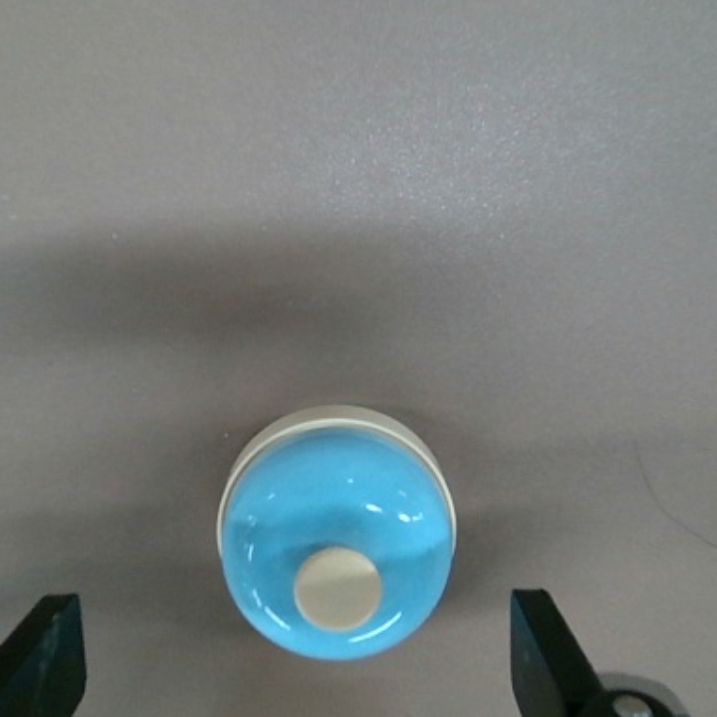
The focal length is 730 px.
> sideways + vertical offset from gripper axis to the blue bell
Right by 1.1 cm; up by 1.4 cm.
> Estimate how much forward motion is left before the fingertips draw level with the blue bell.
0.7 cm.
